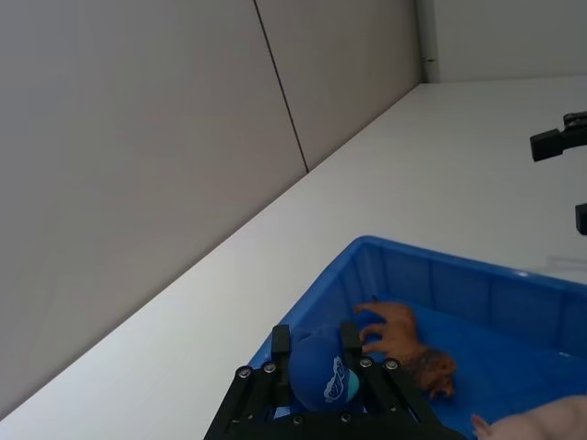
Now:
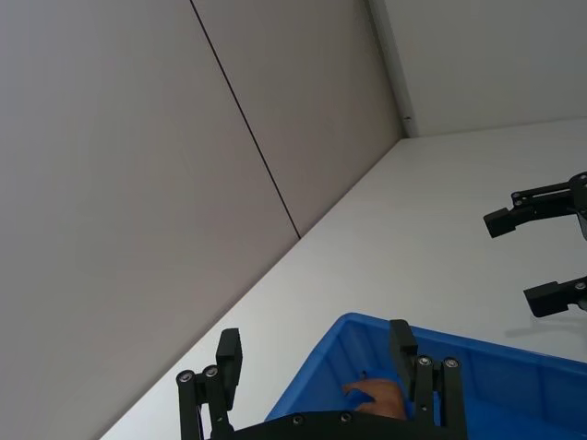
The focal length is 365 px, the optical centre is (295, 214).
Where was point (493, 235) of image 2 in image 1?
[536, 158]
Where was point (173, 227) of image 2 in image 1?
[182, 140]
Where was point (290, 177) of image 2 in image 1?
[305, 106]
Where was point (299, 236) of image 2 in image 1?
[307, 170]
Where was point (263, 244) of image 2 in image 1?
[271, 173]
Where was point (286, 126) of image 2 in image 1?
[306, 50]
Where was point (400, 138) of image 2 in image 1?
[419, 82]
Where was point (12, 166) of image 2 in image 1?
[12, 45]
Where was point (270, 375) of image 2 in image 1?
[275, 296]
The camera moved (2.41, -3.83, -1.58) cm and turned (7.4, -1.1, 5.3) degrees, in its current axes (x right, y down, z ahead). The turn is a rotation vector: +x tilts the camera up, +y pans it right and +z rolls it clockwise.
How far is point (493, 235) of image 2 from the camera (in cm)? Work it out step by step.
In image 1: (536, 158)
Lens distortion: small
Without the rotation = (536, 158) rotated by (-7.4, 1.1, -5.3) degrees = (538, 183)
Shift in y = 183 - 235 = -52 px
Pixels from centre = 183 - 214 = -31 px
Depth = (focal length * move down - pixels from centre * move ahead) / shift = (365 * (-3.83) - (-31) * (-1.58)) / (-52) = (-1397.95 - 48.98) / (-52) = -1446.93 / (-52) = 27.8 cm
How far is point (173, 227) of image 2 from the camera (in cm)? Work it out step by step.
In image 1: (182, 140)
Lens distortion: small
Without the rotation = (182, 140) rotated by (-7.4, 1.1, -5.3) degrees = (187, 198)
Shift in y = 198 - 227 = -29 px
Pixels from centre = 198 - 214 = -16 px
Depth = (focal length * move down - pixels from centre * move ahead) / shift = (365 * (-3.83) - (-16) * (-1.58)) / (-29) = (-1397.95 - 25.28) / (-29) = -1423.23 / (-29) = 49.1 cm
